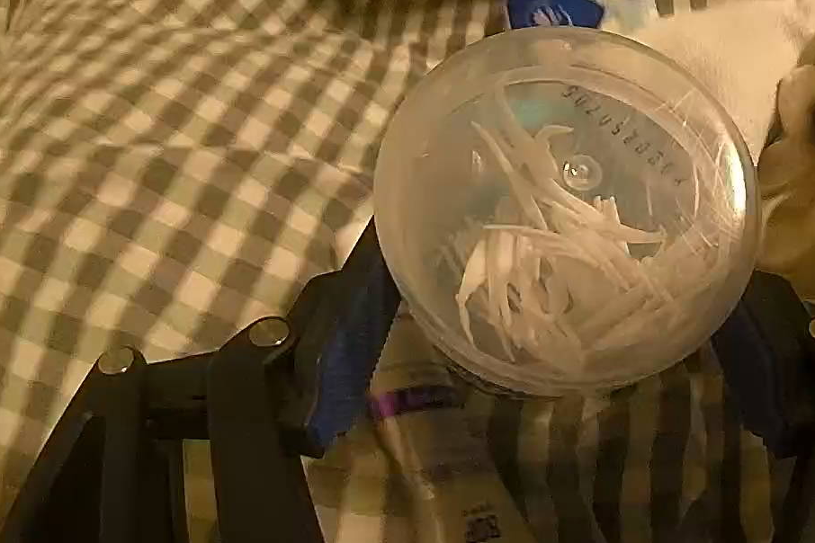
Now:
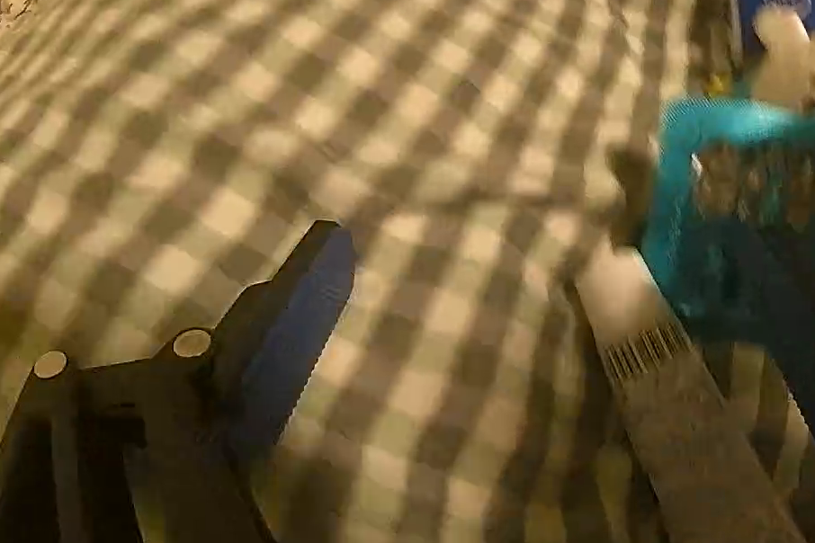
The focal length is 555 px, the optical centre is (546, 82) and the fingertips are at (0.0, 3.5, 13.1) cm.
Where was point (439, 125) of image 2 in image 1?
[271, 147]
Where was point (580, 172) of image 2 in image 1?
[373, 171]
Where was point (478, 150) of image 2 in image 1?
[302, 164]
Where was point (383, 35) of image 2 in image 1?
[228, 87]
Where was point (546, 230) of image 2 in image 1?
[354, 215]
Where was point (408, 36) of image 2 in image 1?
[246, 86]
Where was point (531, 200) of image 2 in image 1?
[342, 195]
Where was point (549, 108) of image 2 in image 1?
[358, 132]
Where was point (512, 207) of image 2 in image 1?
[327, 201]
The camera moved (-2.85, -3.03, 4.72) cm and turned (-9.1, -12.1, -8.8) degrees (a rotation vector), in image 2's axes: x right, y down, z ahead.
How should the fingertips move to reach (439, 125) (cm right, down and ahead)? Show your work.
Match in image 1: (271, 147)
Lens distortion: significant, but it mostly cancels in the depth
Without the rotation = (271, 147) rotated by (9.1, 12.1, 8.8) degrees = (405, 26)
Disparity in y = 26 - 125 = -99 px
Pixels from centre = 26 - 82 = -56 px
Depth = (focal length * move down - pixels from centre * move ahead) / disparity = (555 * (-3.03) - (-56) * 4.72) / (-99) = (-1681.65 - (-264.32)) / (-99) = -1417.33 / (-99) = 14.3 cm
Right of the camera = (x - centre x) * depth / focal length = (439 - 546) * 14.3 / 555 = -2.8 cm
Down from the camera = (y - centre y) * depth / focal length = (125 - 82) * 14.3 / 555 = 1.1 cm
From the fingertips = (right, down, depth) - fingertips = (-2.8, 1.1, 14.3) - (0.0, 3.5, 13.1) = (-2.8, -2.4, 1.2) cm
Between the fingers? no
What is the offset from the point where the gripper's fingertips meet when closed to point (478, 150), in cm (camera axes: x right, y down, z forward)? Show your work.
Match in image 1: (302, 164)
Lens distortion: significant, but it mostly cancels in the depth
Without the rotation = (302, 164) rotated by (9.1, 12.1, 8.8) degrees = (430, 46)
Disparity in y = 46 - 150 = -104 px
Pixels from centre = 46 - 82 = -36 px
Depth = (focal length * move down - pixels from centre * move ahead) / disparity = (555 * (-3.03) - (-36) * 4.72) / (-104) = (-1681.65 - (-169.92)) / (-104) = -1511.73 / (-104) = 14.5 cm
Right of the camera = (x - centre x) * depth / focal length = (478 - 546) * 14.5 / 555 = -1.8 cm
Down from the camera = (y - centre y) * depth / focal length = (150 - 82) * 14.5 / 555 = 1.8 cm
From the fingertips = (right, down, depth) - fingertips = (-1.8, 1.8, 14.5) - (0.0, 3.5, 13.1) = (-1.8, -1.7, 1.4) cm
Between the fingers? no
